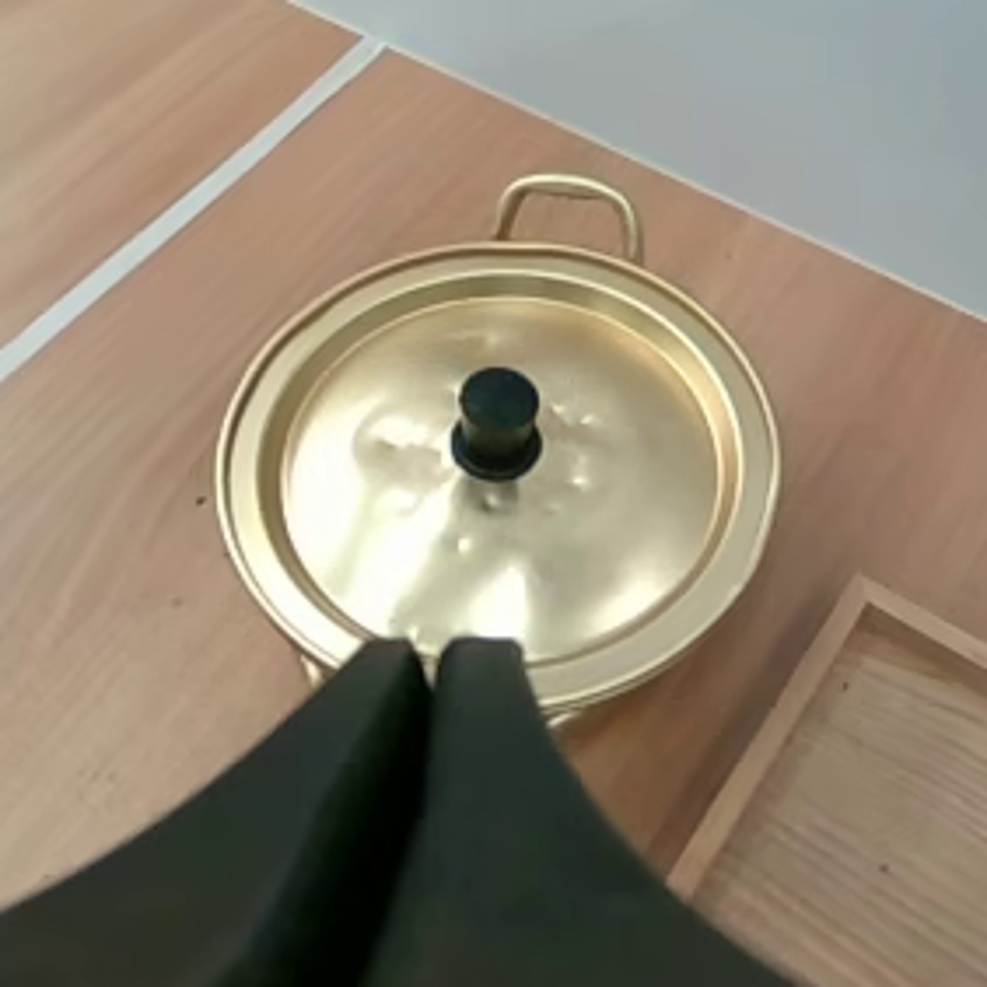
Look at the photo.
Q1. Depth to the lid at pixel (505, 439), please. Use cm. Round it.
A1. 40 cm

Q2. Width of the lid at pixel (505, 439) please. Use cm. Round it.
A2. 17 cm

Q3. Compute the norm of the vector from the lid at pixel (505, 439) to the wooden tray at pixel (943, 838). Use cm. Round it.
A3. 18 cm

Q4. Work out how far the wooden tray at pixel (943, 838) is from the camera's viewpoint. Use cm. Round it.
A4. 41 cm

